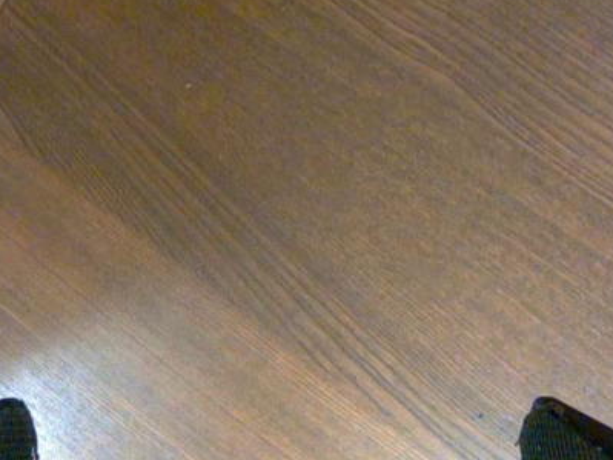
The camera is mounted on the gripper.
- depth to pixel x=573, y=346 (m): 0.277
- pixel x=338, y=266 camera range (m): 0.290
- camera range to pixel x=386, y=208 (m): 0.285
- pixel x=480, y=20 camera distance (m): 0.274
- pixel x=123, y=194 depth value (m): 0.304
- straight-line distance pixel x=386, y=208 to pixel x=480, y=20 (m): 0.112
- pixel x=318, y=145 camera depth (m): 0.288
